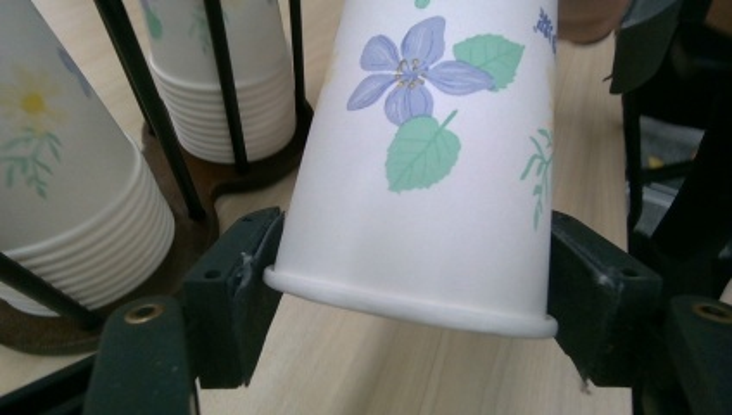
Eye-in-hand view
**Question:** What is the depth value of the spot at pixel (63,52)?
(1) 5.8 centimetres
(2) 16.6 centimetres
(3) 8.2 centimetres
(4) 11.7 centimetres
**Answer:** (4) 11.7 centimetres

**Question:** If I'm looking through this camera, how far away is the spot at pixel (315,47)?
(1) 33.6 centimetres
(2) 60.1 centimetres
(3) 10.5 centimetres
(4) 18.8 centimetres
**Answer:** (1) 33.6 centimetres

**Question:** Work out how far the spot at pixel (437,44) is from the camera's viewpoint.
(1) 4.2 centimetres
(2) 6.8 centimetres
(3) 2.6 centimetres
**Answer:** (2) 6.8 centimetres

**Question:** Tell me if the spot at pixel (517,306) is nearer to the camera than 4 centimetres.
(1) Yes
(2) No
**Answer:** (2) No

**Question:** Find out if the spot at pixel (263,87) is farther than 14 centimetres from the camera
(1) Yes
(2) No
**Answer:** (1) Yes

